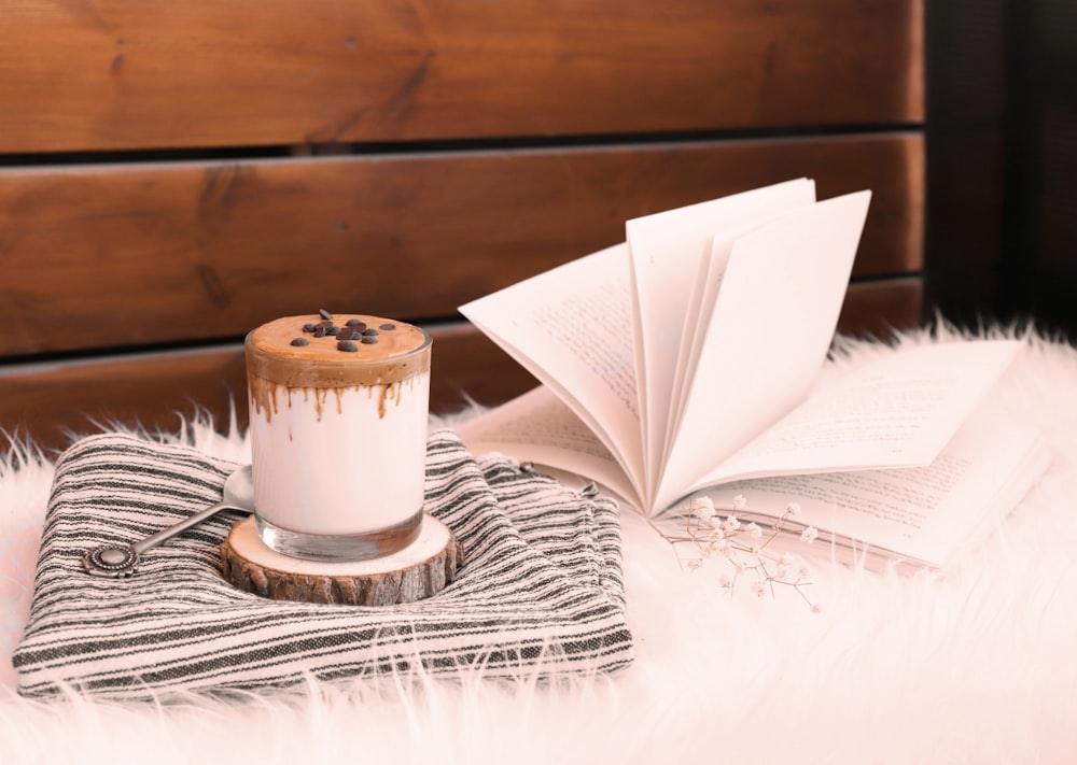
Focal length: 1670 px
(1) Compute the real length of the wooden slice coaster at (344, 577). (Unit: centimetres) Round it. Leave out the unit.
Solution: 10
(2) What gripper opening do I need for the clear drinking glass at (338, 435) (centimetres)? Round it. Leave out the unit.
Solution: 7
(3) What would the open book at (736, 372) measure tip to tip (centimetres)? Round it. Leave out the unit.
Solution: 31
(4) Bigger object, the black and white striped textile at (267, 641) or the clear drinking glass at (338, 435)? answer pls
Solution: black and white striped textile
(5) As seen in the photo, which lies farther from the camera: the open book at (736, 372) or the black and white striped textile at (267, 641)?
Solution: open book
